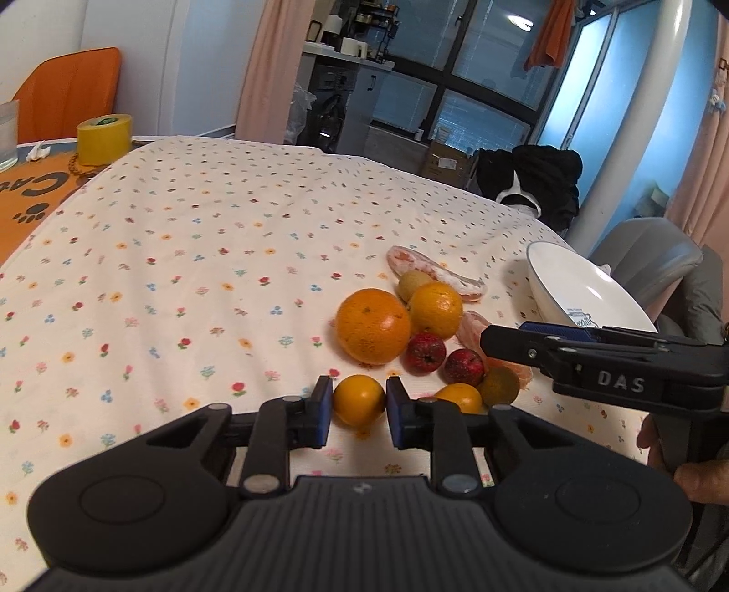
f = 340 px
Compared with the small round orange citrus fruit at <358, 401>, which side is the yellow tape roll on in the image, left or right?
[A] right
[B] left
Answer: [B] left
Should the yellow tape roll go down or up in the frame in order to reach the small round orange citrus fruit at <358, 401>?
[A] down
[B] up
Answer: [A] down
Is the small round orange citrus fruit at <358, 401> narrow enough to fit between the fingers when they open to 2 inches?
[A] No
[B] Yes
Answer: [B] Yes
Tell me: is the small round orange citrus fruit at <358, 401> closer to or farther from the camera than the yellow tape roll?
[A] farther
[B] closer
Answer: [B] closer
